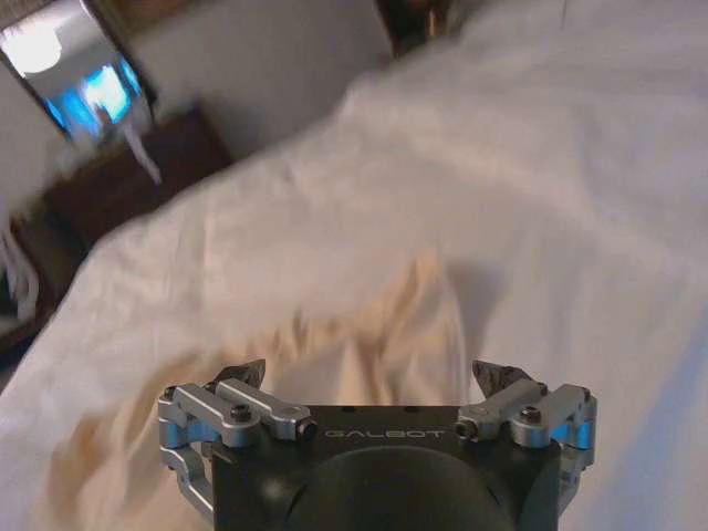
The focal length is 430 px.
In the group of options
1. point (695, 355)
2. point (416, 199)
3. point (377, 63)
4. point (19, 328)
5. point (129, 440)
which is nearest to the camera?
point (695, 355)

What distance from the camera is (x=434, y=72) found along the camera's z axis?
120.5cm

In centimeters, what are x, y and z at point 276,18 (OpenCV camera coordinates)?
(-55.0, -189.5, 326.2)

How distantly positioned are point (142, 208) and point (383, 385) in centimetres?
304.5

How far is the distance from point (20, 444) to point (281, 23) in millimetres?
3376

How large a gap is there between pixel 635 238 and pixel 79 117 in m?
3.644

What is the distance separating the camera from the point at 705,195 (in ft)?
1.287

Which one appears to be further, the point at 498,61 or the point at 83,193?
the point at 83,193

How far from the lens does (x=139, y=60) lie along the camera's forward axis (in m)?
3.107

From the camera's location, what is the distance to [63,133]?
3.097 metres

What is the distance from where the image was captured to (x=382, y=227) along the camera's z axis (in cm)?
70.0

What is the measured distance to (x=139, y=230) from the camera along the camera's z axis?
1.579 metres

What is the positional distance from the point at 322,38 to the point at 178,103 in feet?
4.237

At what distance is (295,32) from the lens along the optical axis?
3341 mm

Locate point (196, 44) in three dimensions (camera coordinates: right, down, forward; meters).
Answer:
(-1.124, -1.650, 3.176)

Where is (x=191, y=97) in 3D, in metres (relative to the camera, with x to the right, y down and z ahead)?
(-1.045, -1.136, 2.876)

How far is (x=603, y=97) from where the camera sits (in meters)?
0.571

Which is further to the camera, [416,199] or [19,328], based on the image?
[19,328]

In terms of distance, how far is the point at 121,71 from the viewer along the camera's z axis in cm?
307.2

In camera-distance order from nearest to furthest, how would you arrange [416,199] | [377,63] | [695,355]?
[695,355]
[416,199]
[377,63]

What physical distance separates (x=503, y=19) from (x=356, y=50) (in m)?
2.377

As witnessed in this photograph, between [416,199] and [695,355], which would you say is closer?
[695,355]

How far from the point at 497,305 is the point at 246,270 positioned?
0.518 meters
